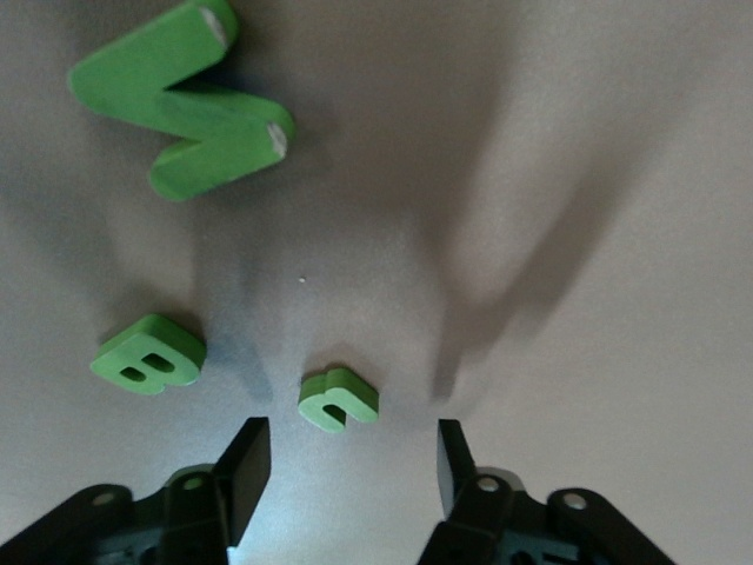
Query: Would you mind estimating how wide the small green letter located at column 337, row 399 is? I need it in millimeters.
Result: 26 millimeters.
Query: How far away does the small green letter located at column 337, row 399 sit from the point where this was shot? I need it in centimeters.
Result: 15 centimeters.
